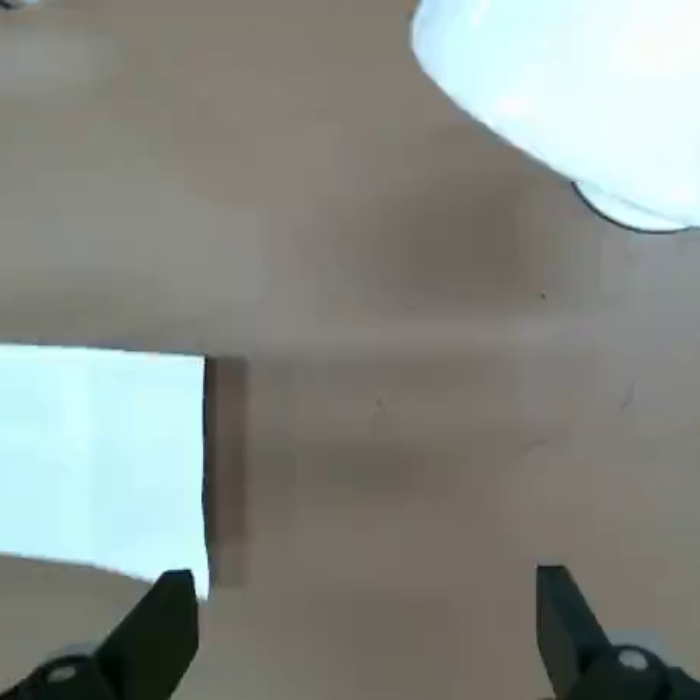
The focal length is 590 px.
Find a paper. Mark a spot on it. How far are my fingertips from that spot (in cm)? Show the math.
Where the fingertips would meet: at (371, 571), depth ≈ 15.6 cm
Paper: at (84, 438), depth ≈ 54.3 cm
Ahead = object depth - fingertip depth = 54.3 - 15.6 = 38.7 cm
Right of the fingertips ≈ -28.9 cm
Down from the fingertips ≈ 1.3 cm
Straight-line distance = √(ahead² + right² + down²) = √(38.7² + (-28.9)² + 1.3²) = 48.3 cm
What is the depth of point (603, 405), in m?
0.436
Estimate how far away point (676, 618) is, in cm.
43.5
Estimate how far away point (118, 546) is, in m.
0.543
